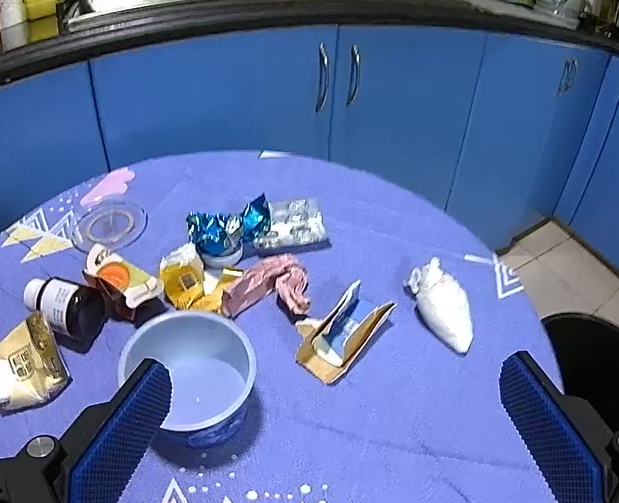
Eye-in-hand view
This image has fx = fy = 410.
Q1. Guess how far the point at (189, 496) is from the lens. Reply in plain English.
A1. 0.213m from the camera.

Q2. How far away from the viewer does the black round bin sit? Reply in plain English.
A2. Looks like 0.426m.

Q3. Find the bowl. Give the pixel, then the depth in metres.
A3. (195, 376), 0.273m

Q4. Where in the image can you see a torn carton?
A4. (346, 333)

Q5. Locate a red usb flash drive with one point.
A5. The camera can't see the red usb flash drive from here.

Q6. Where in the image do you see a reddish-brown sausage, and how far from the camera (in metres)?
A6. I can't answer that: there isn't a reddish-brown sausage in the photo.

